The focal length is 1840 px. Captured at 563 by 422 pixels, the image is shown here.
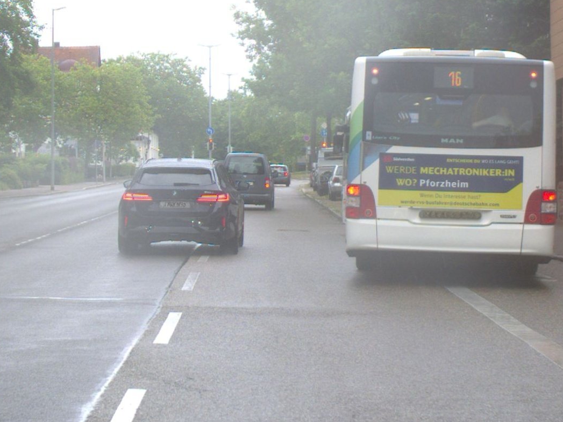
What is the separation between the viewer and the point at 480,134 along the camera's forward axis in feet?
72.2

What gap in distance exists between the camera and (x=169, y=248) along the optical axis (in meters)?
28.0

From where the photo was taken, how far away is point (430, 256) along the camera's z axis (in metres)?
22.4

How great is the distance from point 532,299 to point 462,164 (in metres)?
2.33

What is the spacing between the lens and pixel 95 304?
1869cm

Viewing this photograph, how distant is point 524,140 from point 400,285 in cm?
225

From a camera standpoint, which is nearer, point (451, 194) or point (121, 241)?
point (451, 194)

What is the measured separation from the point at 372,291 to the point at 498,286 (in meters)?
1.77

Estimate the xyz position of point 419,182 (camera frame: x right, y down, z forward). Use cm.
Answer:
(164, -34, 2203)

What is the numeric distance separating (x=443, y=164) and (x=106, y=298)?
186 inches

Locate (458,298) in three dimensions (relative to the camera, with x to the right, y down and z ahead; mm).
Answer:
(1937, 951, 20317)

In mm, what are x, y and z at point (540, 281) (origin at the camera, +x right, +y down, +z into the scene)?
(3199, 870, 23032)

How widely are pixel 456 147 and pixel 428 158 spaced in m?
0.35

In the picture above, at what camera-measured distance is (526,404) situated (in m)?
11.8

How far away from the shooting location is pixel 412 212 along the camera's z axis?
2205 cm

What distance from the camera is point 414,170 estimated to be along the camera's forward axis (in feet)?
72.4

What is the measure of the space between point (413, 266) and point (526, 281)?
4.45ft

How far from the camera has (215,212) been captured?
28.1m

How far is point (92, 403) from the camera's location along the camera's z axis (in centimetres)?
1124
